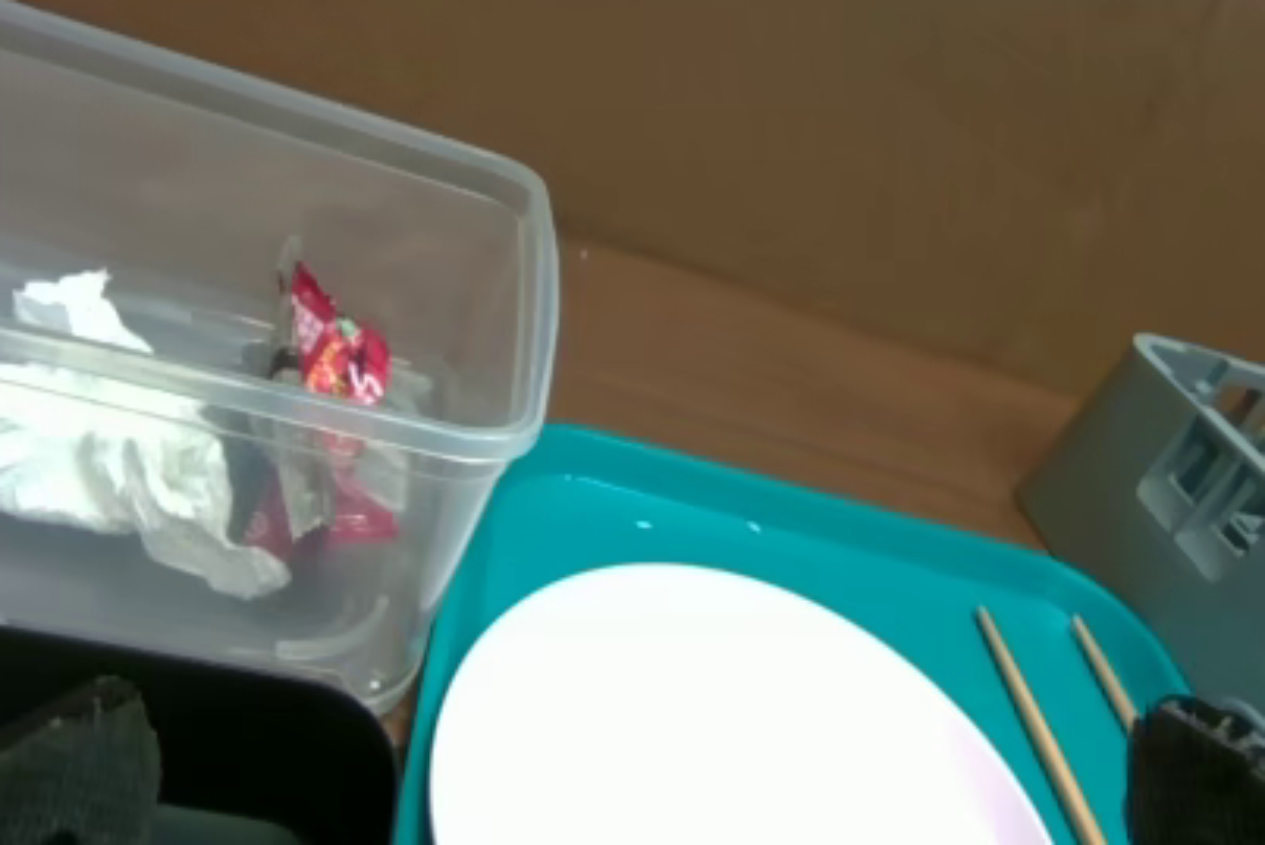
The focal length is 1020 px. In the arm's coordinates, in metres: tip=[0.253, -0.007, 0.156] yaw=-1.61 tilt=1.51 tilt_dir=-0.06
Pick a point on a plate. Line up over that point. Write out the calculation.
Plate: pixel (710, 771)
Where the gripper would land: below the image
Offset right in the image ≈ 0.081 m
Offset up in the image ≈ 0.137 m
Image right, in the arm's axes = (cos(yaw), sin(yaw)) = (cos(-1.61), sin(-1.61)) = (-0.039, -0.999)
Image up, in the arm's axes = (-sin(yaw), cos(yaw)) = (0.999, -0.039)
Move = offset right × image right + offset up × image up = 0.081 × (-0.039, -0.999) + 0.137 × (0.999, -0.039) = (0.134, -0.086) m
Target = tip + move = (0.253, -0.007) + (0.134, -0.086) = (0.387, -0.093) m
Length of the move = √(0.134² + (-0.086)²) = 0.159 m
Lined up before the move (within 0.02 m)? 0.159 ≥ 0.02, so no
